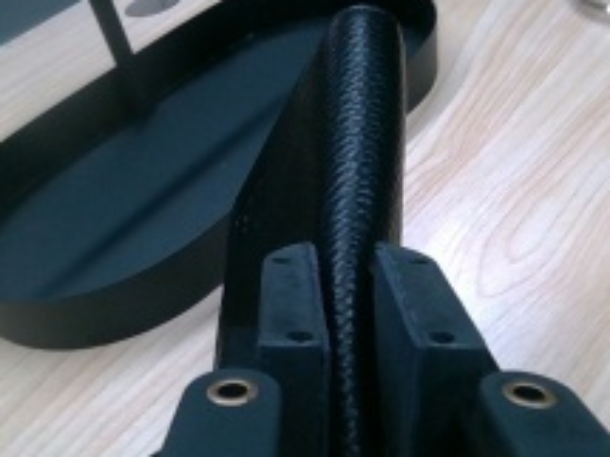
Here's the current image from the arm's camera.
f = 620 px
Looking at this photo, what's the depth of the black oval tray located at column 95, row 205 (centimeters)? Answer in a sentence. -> The black oval tray located at column 95, row 205 is at a depth of 31.5 centimeters.
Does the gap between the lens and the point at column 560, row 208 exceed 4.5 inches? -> yes
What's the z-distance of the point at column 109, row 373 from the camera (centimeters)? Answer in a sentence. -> The range from the camera to the point at column 109, row 373 is 23.4 centimeters.
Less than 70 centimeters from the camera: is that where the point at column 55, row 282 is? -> yes
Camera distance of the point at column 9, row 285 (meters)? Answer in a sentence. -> The z-distance from the camera to the point at column 9, row 285 is 0.282 meters.
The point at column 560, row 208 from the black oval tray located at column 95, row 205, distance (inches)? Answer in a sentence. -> The actual distance between the point at column 560, row 208 and the black oval tray located at column 95, row 205 is close to 8.7 inches.
